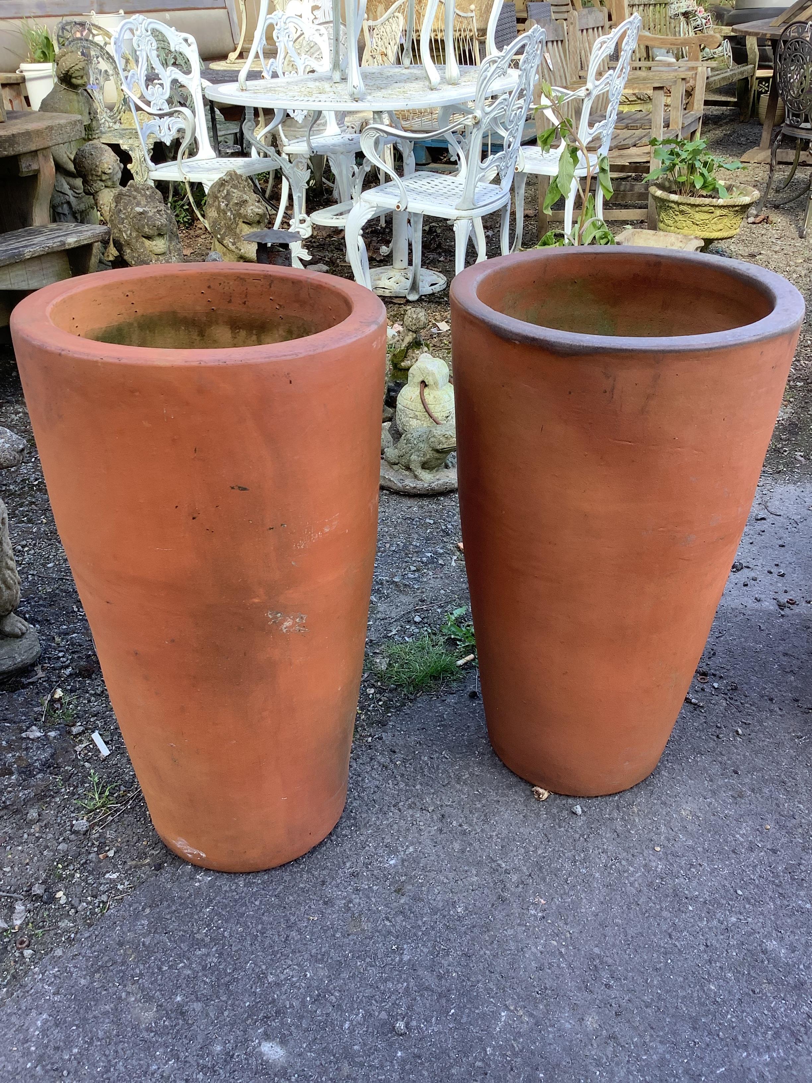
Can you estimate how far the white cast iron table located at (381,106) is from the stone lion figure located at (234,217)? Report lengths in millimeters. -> Close to 602 mm.
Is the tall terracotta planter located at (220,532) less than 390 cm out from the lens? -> yes
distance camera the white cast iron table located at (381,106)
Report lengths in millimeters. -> Roughly 3319 mm.
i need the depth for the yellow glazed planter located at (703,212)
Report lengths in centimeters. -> 405.4 cm.
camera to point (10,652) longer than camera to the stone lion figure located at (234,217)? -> no
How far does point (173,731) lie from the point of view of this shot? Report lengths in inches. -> Estimated at 80.0 in.
